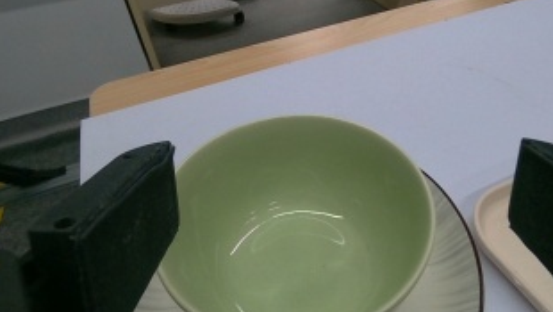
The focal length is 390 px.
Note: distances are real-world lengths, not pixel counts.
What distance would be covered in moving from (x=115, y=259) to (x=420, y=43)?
0.398 meters

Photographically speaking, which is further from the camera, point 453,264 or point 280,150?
point 280,150

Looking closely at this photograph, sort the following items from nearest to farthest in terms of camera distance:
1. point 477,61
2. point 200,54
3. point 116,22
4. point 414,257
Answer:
point 414,257, point 477,61, point 116,22, point 200,54

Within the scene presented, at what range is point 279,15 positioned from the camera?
5.869 ft

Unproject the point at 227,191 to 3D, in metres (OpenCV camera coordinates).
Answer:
(-0.026, 0.019, 0.212)

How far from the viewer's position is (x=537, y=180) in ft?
0.268

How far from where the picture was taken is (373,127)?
30.6cm

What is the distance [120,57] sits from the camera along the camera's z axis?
130.5 centimetres

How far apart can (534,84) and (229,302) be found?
0.316m

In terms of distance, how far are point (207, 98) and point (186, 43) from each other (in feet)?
4.648

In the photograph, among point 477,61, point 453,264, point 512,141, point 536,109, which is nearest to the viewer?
point 453,264

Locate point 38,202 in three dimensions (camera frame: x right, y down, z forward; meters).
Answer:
(-0.685, 0.132, 1.165)

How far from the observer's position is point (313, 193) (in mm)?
225

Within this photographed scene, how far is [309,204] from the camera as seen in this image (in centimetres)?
22.6

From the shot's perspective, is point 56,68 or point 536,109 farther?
point 56,68

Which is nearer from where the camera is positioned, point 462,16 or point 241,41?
point 462,16

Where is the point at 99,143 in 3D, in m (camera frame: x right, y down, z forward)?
(-0.144, -0.011, 0.325)

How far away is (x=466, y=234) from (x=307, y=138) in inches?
3.81

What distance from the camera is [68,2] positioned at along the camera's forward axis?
1.151m

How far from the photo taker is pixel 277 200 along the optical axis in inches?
8.94

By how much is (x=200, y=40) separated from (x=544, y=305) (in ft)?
5.454

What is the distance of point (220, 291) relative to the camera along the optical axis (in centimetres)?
19.7

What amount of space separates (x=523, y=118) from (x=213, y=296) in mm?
270
